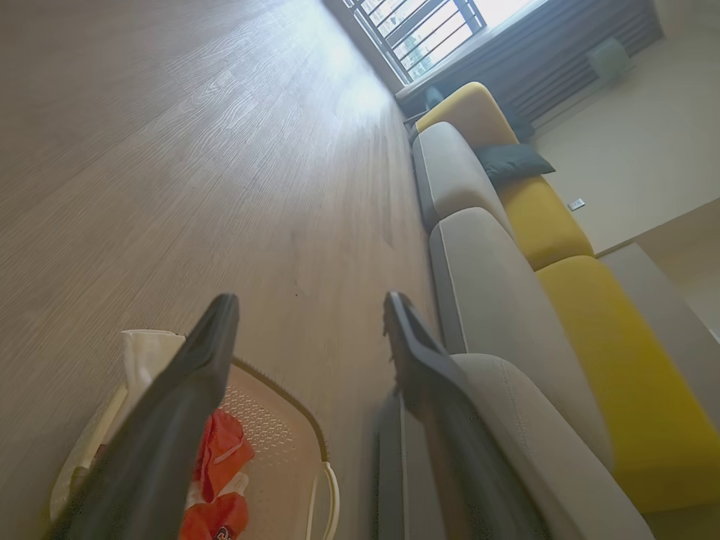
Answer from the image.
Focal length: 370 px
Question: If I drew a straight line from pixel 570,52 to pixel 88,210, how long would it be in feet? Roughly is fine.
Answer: 13ft

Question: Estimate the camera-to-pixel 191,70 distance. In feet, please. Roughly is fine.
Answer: 3ft

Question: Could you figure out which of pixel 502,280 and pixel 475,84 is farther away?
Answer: pixel 475,84

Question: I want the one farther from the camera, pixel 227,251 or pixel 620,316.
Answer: pixel 620,316

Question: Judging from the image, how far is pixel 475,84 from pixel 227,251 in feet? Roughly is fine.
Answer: 9ft

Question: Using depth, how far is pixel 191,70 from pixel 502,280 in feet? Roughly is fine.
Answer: 4ft

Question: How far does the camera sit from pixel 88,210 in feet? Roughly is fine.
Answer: 2ft

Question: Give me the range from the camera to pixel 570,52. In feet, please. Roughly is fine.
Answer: 11ft

